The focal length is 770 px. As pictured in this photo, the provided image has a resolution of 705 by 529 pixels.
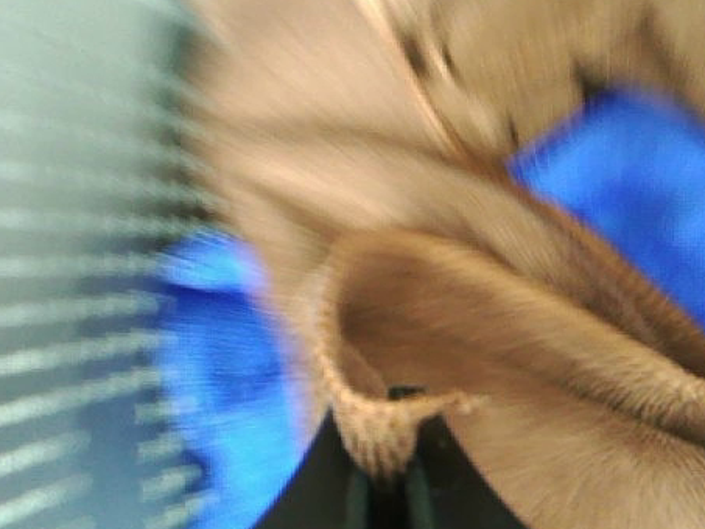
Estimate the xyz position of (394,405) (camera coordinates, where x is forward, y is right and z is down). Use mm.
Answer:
(108, 6, 20)

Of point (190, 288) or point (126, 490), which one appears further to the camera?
point (190, 288)

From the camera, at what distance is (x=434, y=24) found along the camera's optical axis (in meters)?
0.213

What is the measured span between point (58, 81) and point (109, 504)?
102 millimetres

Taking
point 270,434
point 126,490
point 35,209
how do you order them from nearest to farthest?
point 35,209 → point 126,490 → point 270,434

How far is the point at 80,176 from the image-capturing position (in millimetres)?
184

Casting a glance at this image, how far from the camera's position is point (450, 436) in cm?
10.0

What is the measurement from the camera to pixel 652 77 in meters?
0.212

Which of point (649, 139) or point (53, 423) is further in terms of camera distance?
point (649, 139)

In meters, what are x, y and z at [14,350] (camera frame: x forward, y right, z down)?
(0.167, -0.072, 0.018)

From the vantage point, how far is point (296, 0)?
0.217 m

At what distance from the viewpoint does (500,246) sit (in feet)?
0.673

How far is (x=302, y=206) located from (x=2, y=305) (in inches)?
3.40

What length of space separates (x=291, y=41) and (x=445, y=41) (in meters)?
0.045

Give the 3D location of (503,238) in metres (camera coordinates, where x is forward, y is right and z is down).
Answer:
(0.205, 0.041, -0.007)

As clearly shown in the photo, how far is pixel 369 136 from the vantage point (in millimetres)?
219

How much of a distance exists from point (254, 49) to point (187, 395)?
104mm

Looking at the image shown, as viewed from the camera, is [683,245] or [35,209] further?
[683,245]

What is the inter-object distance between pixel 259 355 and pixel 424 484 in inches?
5.66

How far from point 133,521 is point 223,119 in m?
0.115

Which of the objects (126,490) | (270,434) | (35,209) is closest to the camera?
(35,209)

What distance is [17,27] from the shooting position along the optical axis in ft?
0.546

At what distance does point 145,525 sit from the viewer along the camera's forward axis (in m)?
0.205
